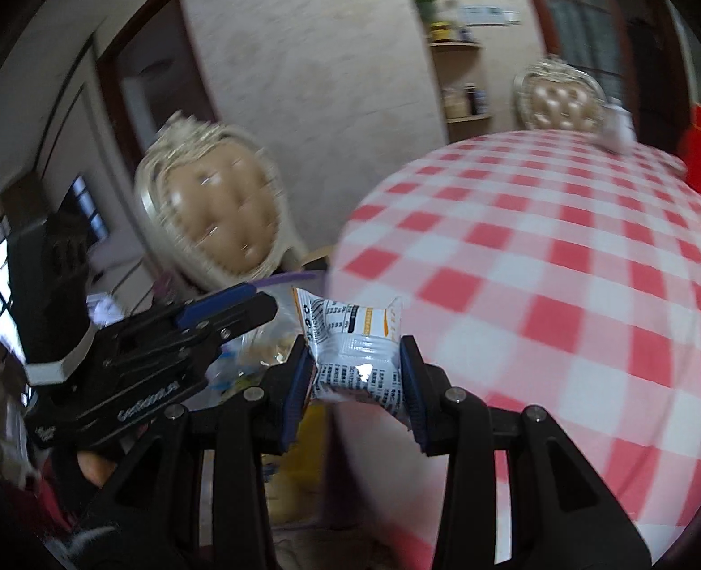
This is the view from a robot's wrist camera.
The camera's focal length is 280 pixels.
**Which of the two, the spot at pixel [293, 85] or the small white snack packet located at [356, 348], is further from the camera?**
The spot at pixel [293, 85].

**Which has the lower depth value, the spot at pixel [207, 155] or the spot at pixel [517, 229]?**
The spot at pixel [517, 229].

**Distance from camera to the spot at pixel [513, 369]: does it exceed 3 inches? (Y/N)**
Y.

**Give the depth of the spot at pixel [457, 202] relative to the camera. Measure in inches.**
~15.8 inches.

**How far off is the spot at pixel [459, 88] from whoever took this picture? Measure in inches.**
~38.6 inches.

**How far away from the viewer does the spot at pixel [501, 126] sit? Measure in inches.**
~43.6 inches.

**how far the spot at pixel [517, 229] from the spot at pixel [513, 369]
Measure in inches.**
~8.1 inches.

